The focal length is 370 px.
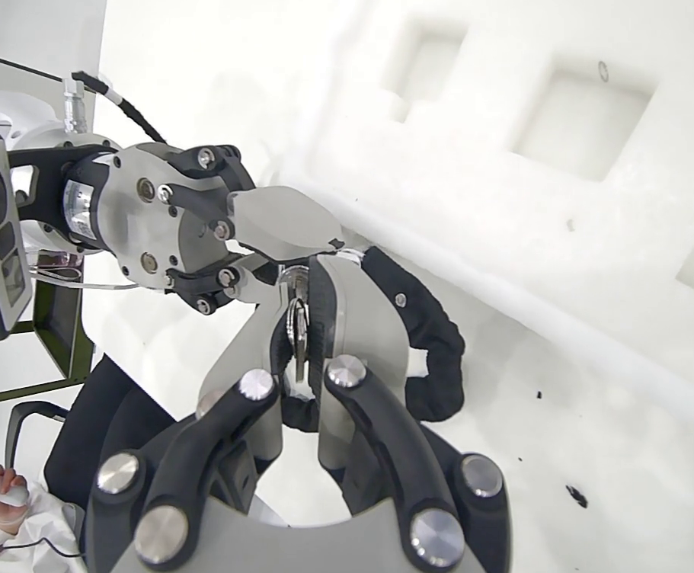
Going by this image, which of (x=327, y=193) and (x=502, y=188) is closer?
(x=502, y=188)

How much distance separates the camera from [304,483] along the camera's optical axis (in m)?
0.339

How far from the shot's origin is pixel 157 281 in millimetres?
187

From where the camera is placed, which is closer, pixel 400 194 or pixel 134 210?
pixel 134 210

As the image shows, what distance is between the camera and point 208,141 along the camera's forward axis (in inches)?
14.30

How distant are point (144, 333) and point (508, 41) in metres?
0.492

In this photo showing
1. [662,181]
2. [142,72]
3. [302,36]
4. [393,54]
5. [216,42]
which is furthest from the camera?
[142,72]

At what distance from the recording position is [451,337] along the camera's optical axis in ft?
0.717

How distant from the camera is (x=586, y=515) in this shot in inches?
8.68

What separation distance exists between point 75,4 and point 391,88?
2589 millimetres

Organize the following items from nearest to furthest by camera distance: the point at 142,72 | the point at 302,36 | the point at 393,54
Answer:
the point at 393,54
the point at 302,36
the point at 142,72

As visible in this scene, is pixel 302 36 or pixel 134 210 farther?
pixel 302 36

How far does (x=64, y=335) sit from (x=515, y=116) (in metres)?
1.243

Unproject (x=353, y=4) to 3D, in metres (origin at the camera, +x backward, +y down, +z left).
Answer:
(-0.227, -0.181, -0.003)

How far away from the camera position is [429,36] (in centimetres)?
21.9

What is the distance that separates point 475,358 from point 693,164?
0.150m

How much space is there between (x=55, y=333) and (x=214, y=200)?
1221mm

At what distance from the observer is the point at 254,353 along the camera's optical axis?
9.7cm

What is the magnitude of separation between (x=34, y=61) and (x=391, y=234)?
310.4cm

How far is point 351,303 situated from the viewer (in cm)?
10.3

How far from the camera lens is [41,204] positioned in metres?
0.173

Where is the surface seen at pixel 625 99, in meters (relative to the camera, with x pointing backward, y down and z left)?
(-0.173, -0.088, -0.131)

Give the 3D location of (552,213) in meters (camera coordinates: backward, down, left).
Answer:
(-0.188, -0.037, -0.102)
